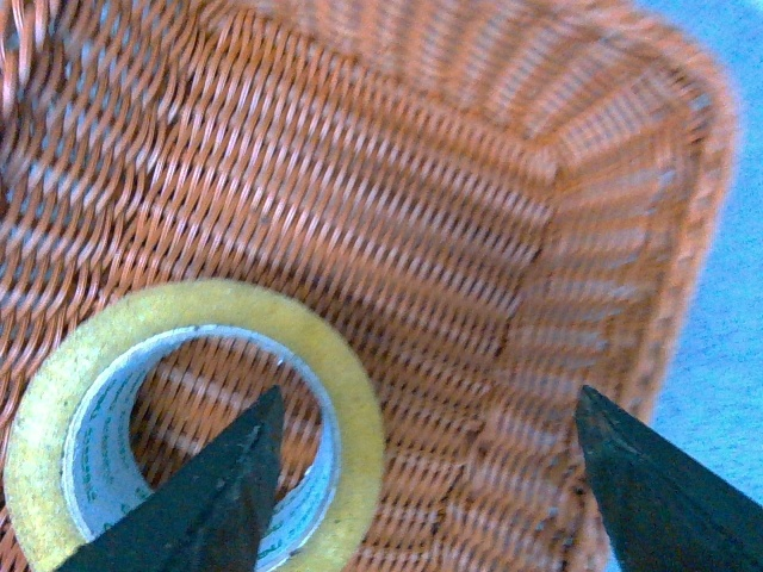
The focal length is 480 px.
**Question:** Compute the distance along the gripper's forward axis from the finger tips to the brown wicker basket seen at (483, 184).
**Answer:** 0.14 m

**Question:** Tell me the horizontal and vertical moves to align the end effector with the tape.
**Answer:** Left by 0.10 m / down by 0.05 m

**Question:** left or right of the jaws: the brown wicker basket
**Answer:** Right

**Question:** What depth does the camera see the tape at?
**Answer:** 0.14 m

